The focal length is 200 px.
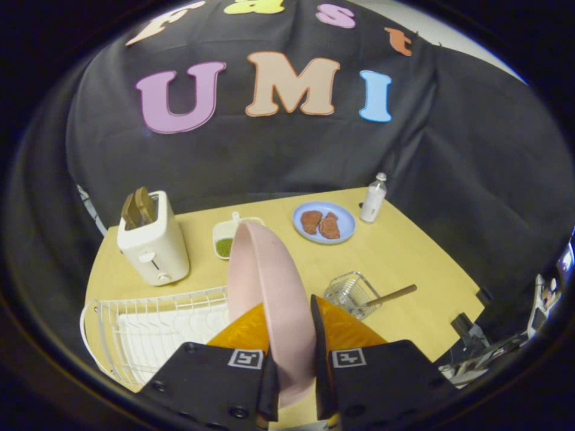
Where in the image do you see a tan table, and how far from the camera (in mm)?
(390, 251), 558 mm

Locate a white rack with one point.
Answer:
(150, 335)

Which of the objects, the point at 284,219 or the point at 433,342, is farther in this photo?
the point at 284,219

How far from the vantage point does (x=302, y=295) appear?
0.321ft

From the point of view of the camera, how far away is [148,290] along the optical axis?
36.2 cm

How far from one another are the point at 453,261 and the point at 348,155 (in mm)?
717

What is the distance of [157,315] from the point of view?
307mm

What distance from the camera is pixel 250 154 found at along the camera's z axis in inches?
28.68

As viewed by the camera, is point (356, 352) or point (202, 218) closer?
point (356, 352)

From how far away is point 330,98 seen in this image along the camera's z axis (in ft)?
2.179

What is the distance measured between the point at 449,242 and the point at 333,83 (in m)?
1.171

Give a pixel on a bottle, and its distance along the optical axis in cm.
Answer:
[373, 197], 61.9 cm

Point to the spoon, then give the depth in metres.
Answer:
(393, 296), 0.270 metres

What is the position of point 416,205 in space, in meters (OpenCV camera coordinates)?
(0.845, -0.089, 1.088)

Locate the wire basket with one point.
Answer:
(351, 293)

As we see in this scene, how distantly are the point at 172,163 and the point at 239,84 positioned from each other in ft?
1.332

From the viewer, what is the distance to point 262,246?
119mm

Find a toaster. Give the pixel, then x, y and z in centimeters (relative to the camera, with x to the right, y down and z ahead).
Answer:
[154,245], at (-26.5, 6.5, 32.0)

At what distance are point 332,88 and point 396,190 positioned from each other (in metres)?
0.828

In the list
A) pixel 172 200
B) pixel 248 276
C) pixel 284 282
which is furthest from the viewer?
pixel 172 200

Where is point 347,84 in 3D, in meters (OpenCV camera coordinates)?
(0.246, -0.655, 0.632)

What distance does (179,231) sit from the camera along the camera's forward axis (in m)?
0.482

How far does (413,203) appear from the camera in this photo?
1113mm
